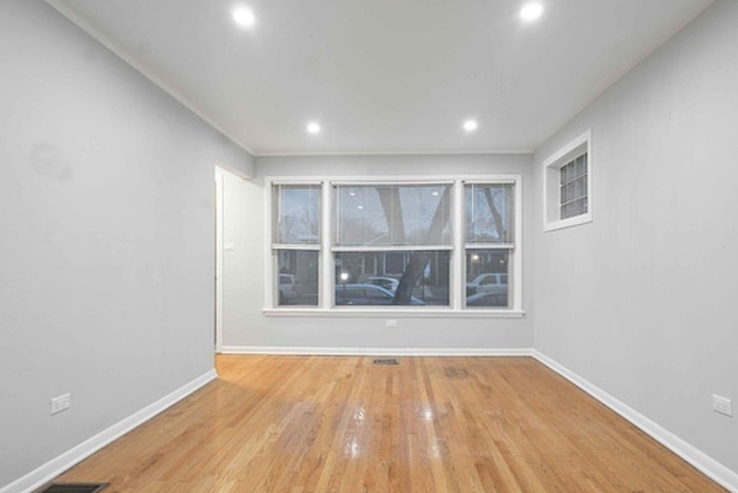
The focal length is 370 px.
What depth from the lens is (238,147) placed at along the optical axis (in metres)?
4.85

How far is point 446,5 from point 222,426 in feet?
10.8

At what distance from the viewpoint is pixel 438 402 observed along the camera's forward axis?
128 inches

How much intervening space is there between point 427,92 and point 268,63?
1.36 m

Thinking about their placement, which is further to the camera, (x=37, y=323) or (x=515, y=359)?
(x=515, y=359)

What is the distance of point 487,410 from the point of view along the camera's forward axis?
3.05 meters

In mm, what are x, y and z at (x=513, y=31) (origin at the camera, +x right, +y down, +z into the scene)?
(956, -1404, 2529)

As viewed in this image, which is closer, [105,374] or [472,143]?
[105,374]

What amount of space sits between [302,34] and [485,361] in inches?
160

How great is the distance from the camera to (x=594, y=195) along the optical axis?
138 inches

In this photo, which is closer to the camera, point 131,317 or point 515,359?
point 131,317

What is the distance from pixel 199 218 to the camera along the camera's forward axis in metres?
3.85

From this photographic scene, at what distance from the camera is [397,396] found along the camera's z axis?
11.2 ft

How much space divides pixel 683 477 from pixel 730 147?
1918 mm

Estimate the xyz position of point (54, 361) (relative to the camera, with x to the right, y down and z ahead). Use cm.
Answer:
(-187, 69, 221)

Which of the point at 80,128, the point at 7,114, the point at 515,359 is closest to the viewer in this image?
the point at 7,114

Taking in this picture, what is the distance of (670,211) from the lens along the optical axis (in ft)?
8.31

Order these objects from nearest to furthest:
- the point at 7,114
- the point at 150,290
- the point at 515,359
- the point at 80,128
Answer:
the point at 7,114 → the point at 80,128 → the point at 150,290 → the point at 515,359

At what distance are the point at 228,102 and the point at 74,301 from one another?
7.24ft

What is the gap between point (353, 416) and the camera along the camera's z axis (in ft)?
9.68

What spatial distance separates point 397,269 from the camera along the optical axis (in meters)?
5.26

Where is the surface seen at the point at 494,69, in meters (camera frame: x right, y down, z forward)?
(0.99, -1.38, 2.99)

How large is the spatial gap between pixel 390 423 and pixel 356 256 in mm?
2819
